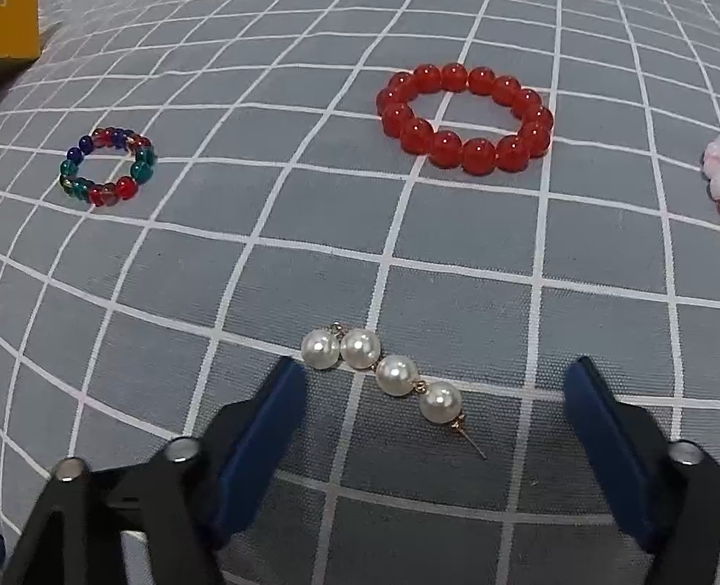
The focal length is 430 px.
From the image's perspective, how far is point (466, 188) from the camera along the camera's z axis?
151 mm

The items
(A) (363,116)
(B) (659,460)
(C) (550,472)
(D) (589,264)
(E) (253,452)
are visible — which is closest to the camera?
(B) (659,460)

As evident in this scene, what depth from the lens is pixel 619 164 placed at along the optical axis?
148 mm

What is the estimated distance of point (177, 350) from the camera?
5.40 inches

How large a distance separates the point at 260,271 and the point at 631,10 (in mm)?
313

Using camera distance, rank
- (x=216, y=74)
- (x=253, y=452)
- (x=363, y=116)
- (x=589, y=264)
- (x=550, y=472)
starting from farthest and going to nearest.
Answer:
(x=216, y=74), (x=363, y=116), (x=589, y=264), (x=550, y=472), (x=253, y=452)

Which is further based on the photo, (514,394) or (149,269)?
(149,269)

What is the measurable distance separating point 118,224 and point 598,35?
28.5 cm

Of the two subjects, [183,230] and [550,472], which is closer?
[550,472]

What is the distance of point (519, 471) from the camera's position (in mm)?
107

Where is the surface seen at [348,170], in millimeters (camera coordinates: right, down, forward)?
(-5, -47, 163)

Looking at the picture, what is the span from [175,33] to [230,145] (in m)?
0.167

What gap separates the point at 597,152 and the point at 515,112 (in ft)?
0.133

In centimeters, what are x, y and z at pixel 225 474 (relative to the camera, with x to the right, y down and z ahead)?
(-2.6, 3.4, 7.3)

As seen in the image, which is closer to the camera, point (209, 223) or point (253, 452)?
point (253, 452)

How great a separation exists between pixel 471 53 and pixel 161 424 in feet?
0.719

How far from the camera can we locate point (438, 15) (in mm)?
222

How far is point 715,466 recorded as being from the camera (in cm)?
5.6

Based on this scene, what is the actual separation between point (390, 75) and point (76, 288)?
0.176 m

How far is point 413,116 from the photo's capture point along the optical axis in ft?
0.543

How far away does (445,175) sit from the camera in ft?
0.510

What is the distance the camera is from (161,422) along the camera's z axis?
127mm

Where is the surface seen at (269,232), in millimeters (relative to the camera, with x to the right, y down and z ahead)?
(-33, -21, 154)
